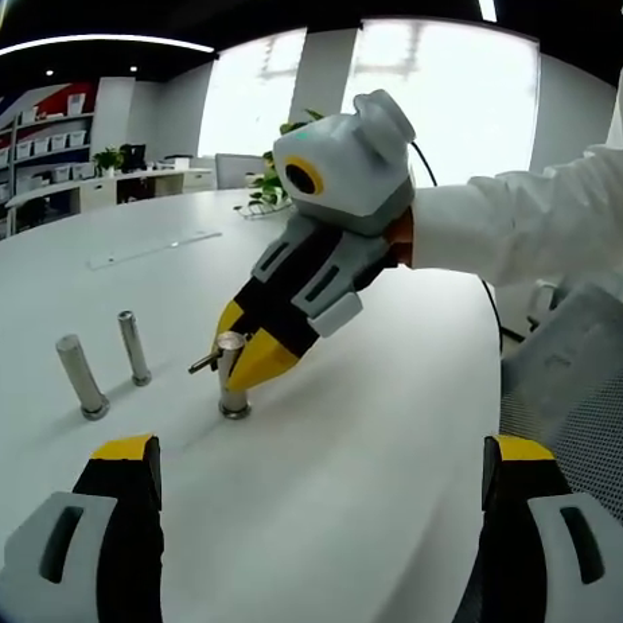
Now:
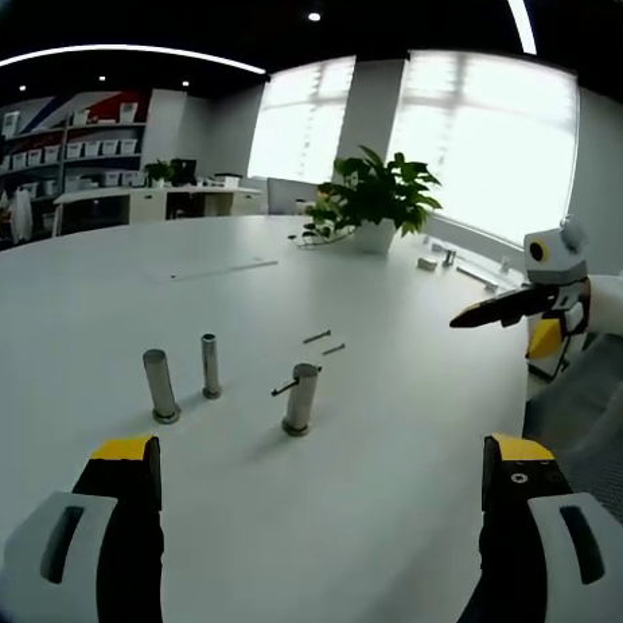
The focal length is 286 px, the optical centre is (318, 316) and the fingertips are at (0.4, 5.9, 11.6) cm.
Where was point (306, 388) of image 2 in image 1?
[234, 362]
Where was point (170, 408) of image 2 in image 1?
[95, 401]
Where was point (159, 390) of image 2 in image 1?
[79, 382]
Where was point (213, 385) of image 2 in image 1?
[140, 370]
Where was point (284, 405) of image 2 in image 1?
[218, 385]
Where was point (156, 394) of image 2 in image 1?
[78, 387]
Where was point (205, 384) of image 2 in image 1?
[132, 370]
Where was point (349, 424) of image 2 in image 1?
[297, 400]
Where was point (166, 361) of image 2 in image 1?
[80, 347]
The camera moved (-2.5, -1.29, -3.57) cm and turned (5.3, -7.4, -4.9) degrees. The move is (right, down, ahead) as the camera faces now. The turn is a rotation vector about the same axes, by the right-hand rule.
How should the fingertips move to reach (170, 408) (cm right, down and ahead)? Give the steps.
Same point in image 1: (95, 401)
Lens distortion: too large to triangulate
Estimated depth: about 21.0 cm
Right of the camera: about -12.6 cm
Down from the camera: about 7.8 cm
From the fingertips = (right, down, depth) - fingertips = (-12.6, 7.8, 21.0) - (0.4, 5.9, 11.6) = (-13.0, 1.9, 9.4) cm
Between the fingers? no
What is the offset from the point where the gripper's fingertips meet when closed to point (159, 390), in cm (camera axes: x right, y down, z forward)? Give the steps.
Same point in image 1: (79, 382)
Lens distortion: too large to triangulate
Estimated depth: about 19.6 cm
Right of the camera: about -12.6 cm
Down from the camera: about 5.9 cm
From the fingertips = (right, down, depth) - fingertips = (-12.6, 5.9, 19.6) - (0.4, 5.9, 11.6) = (-13.0, 0.0, 8.0) cm
Between the fingers? no
